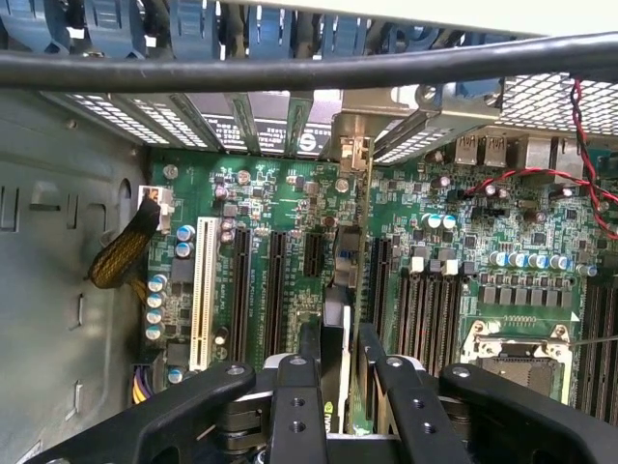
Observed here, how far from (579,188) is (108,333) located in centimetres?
29.1

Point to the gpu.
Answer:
(348, 271)

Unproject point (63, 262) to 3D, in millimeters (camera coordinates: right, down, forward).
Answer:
(-96, 10, 148)

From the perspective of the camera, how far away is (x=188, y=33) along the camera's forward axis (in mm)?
98

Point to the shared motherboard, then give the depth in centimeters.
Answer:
(269, 188), 22.5 centimeters

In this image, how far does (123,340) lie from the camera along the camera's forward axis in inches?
8.31

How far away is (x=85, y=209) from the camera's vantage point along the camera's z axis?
0.16 meters

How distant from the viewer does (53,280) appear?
0.465ft

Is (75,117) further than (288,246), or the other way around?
(288,246)

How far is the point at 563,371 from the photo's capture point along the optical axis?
24.3 centimetres

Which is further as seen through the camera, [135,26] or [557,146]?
[557,146]

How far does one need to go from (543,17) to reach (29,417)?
190mm

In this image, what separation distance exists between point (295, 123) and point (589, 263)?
0.22m

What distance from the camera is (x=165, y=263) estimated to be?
0.721 ft

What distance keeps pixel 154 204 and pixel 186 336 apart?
87mm

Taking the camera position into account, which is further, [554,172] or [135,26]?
[554,172]

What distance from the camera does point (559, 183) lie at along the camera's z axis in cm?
21.0

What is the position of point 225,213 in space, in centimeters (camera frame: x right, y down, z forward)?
(-4.8, -1.4, 22.2)

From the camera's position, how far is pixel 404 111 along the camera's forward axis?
0.12 m
